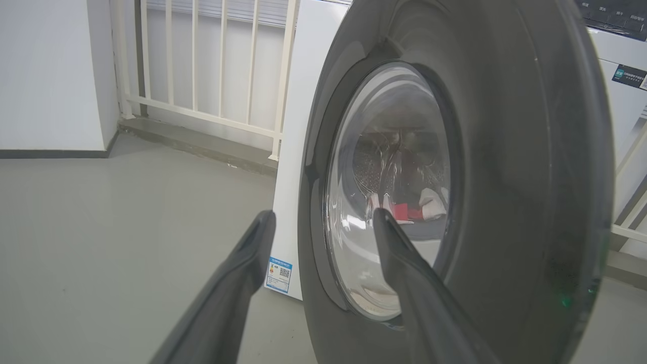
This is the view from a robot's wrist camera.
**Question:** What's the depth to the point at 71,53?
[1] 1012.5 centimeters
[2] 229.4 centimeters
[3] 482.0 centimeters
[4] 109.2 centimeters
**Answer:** 4

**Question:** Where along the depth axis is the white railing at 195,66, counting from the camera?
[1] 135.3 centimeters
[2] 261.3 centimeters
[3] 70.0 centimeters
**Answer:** 1

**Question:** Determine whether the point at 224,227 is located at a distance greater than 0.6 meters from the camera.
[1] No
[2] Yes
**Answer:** 2

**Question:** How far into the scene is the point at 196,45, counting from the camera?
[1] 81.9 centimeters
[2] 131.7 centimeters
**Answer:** 2

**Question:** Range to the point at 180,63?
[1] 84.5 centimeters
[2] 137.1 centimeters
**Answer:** 2

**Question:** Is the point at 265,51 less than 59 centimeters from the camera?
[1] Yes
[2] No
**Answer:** 2

